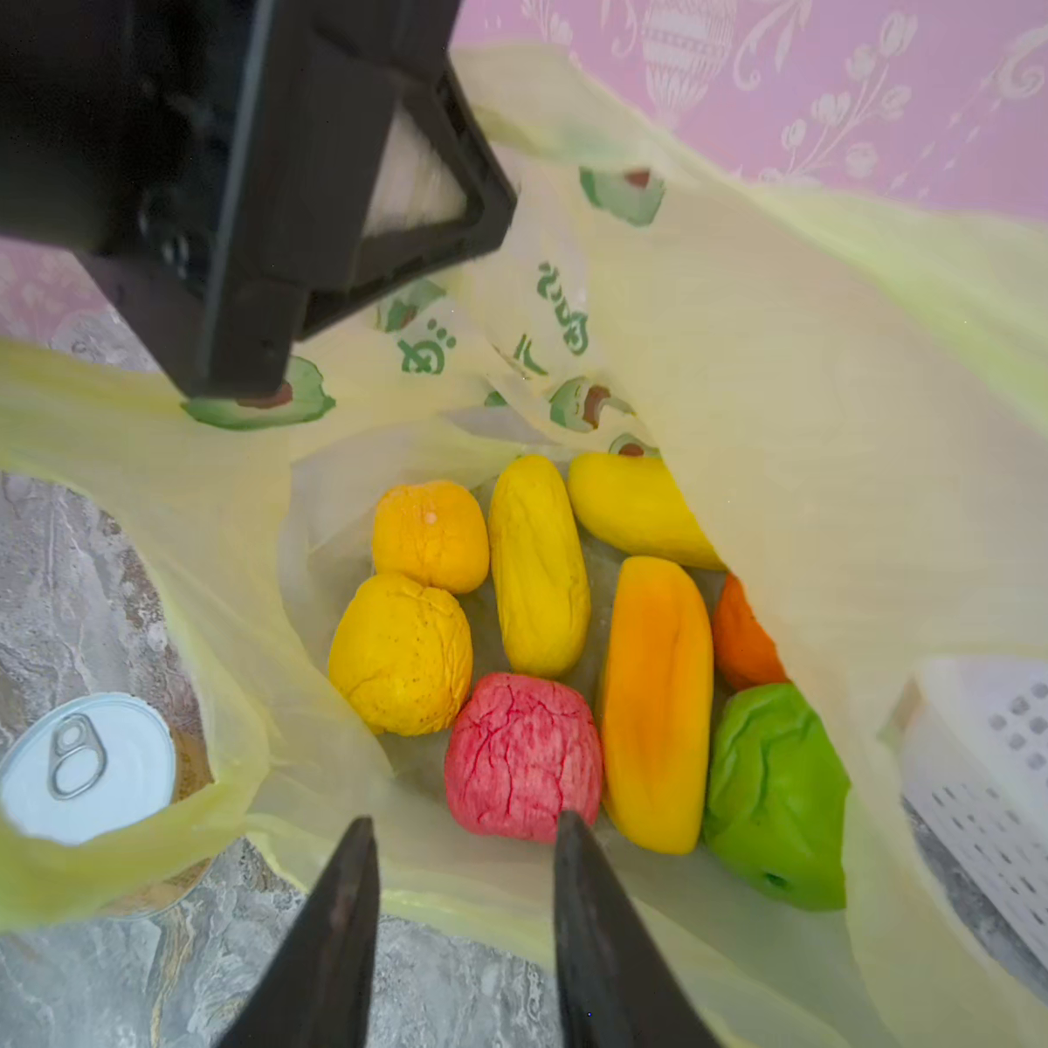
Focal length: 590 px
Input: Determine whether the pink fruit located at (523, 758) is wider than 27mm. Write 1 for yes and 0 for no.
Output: 1
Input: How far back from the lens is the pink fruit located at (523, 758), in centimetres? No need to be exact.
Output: 23cm.
